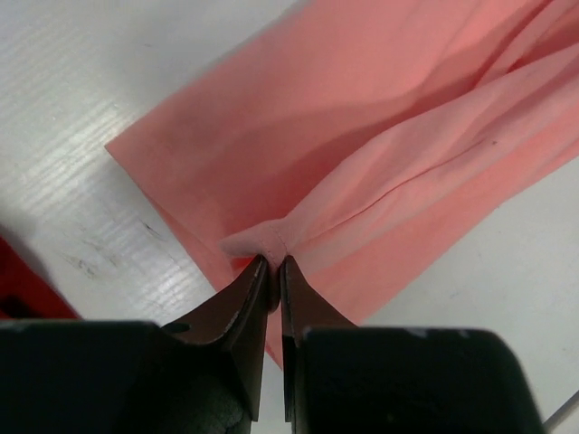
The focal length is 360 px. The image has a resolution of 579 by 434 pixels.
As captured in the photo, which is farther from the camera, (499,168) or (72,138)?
(499,168)

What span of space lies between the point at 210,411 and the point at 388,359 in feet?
0.11

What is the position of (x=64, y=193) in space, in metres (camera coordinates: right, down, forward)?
(-0.111, -0.013, 0.174)

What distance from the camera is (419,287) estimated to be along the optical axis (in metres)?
0.27

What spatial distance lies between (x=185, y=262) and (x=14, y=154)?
0.319 ft

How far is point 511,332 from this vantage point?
321mm

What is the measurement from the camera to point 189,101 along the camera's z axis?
0.18m

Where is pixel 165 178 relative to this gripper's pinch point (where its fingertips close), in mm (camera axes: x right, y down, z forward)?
(-59, -39, 36)

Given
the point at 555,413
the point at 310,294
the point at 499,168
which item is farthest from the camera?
the point at 555,413

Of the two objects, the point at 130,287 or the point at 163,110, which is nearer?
the point at 163,110

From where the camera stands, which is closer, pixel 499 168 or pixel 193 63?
pixel 193 63

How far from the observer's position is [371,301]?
24.9 centimetres

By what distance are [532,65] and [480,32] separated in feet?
0.12

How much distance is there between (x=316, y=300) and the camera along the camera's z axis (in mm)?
93

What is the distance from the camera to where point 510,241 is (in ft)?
0.93

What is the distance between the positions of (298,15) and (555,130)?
180 mm

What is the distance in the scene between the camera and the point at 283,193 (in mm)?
204

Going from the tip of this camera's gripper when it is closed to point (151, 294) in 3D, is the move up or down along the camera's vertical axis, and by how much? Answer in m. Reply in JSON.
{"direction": "down", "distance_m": 0.026}

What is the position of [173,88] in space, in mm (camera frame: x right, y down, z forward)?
(-57, -65, 175)

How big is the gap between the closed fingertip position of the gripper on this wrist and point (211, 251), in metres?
0.07

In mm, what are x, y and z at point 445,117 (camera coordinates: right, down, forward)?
(89, -58, 200)

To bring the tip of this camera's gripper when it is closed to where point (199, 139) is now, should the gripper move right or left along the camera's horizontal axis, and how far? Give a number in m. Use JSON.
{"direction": "left", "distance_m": 0.040}

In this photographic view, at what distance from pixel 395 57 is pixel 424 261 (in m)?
0.14

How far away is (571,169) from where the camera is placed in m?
0.28

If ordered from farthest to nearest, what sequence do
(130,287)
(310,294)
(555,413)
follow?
(555,413), (130,287), (310,294)

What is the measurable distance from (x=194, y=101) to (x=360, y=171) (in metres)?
0.09

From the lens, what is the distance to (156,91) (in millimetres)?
174
